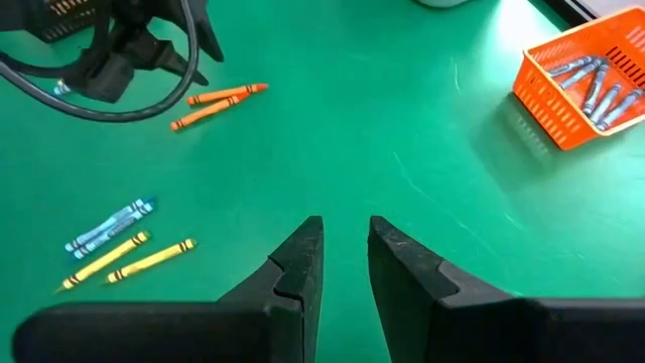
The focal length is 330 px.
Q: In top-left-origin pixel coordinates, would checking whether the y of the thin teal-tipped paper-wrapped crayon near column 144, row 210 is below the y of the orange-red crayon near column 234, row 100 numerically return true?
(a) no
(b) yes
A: (a)
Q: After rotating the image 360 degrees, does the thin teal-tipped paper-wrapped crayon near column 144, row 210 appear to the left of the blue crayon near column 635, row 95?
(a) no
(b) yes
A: (b)
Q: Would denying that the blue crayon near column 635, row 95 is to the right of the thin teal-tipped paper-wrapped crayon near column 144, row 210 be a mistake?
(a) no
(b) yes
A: (b)
